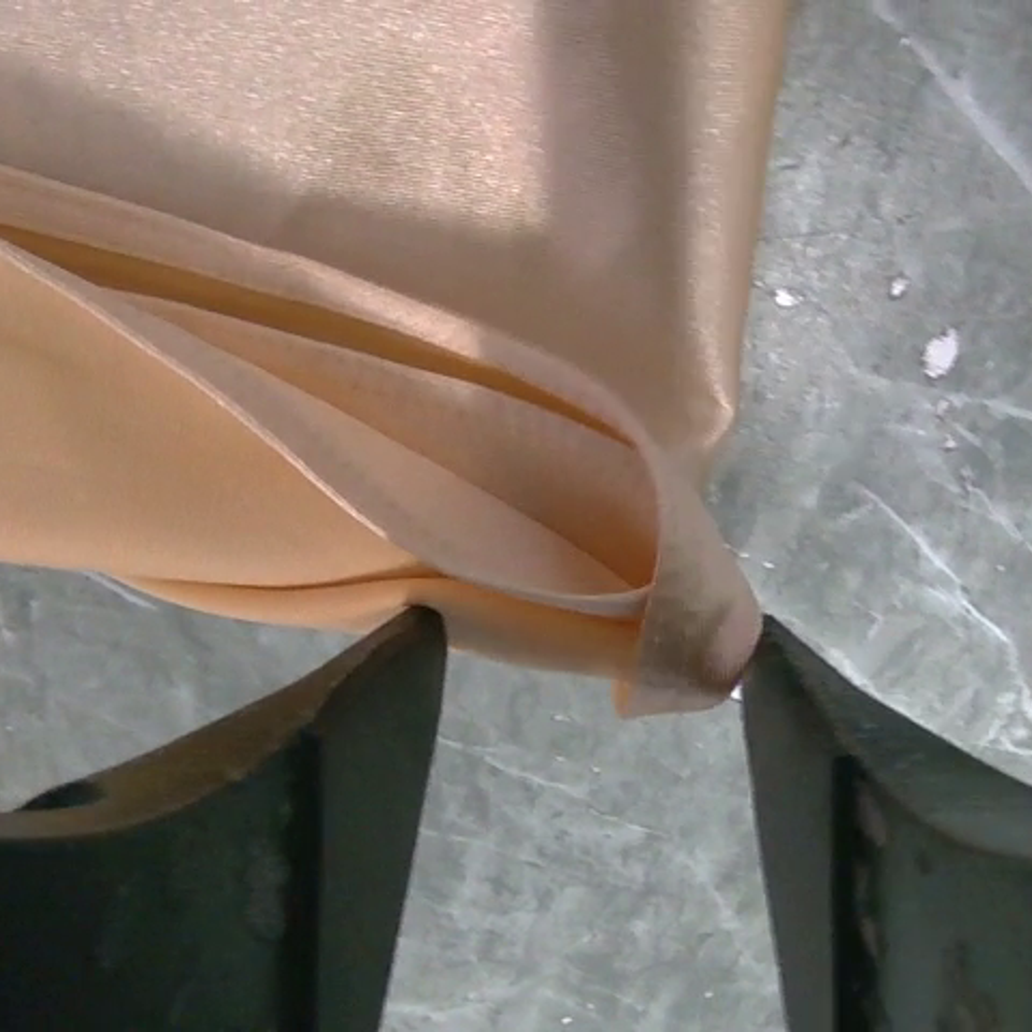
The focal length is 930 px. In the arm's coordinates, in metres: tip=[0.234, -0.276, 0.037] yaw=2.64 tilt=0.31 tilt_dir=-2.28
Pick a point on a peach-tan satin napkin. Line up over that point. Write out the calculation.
Peach-tan satin napkin: pixel (231, 295)
Spot straight below the gripper: (587, 630)
Gap right in the picture: about -0.049 m
Gap up in the picture: about 0.052 m
Picture right, in the arm's axes = (cos(yaw), sin(yaw)) = (cos(2.64), sin(2.64)) = (-0.877, 0.481)
Picture up, in the arm's axes = (-sin(yaw), cos(yaw)) = (-0.481, -0.877)
Move = gap right * picture right + gap up * picture up = -0.049 * (-0.877, 0.481) + 0.052 * (-0.481, -0.877) = (0.018, -0.069) m
Target = tip + move = (0.234, -0.276) + (0.018, -0.069) = (0.252, -0.345) m
Length of the move = sqrt(0.018^2 + (-0.069)^2) = 0.071 m
Lined up before the move (within 0.02 m)? 0.071 >= 0.02, so no
